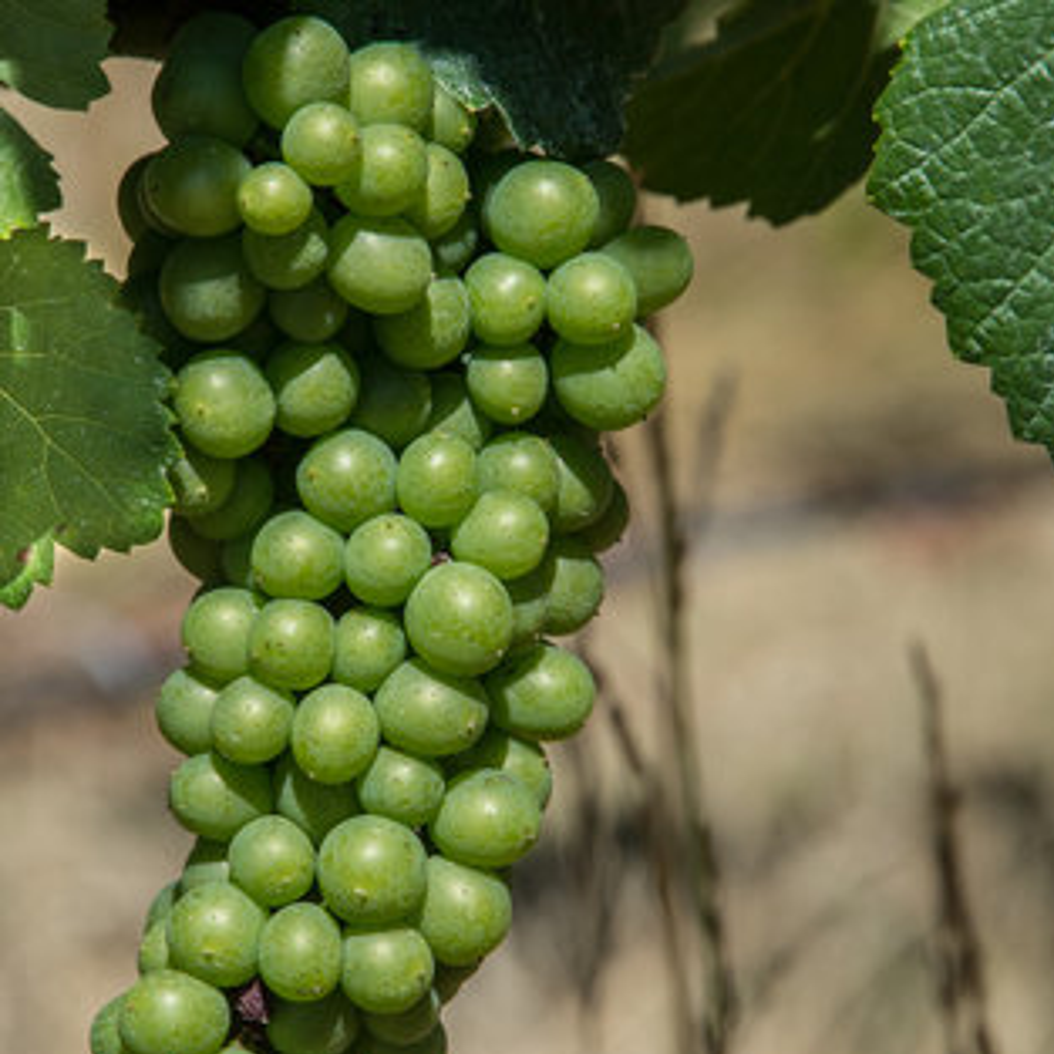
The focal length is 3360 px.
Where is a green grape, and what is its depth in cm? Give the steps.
Position in the image: (207, 82)
Opposite edges: (196, 133), (217, 15)
Size in the image = sqrt((217 - 196)^2 + (133 - 15)^2) = 120 px
Real size: about 1.3 cm
Distance = focal length * real size / size in the image = 3360 * 1.3 / 120 = 36.4 cm
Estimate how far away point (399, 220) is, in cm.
37.5
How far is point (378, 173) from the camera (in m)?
0.368
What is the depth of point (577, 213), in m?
0.382
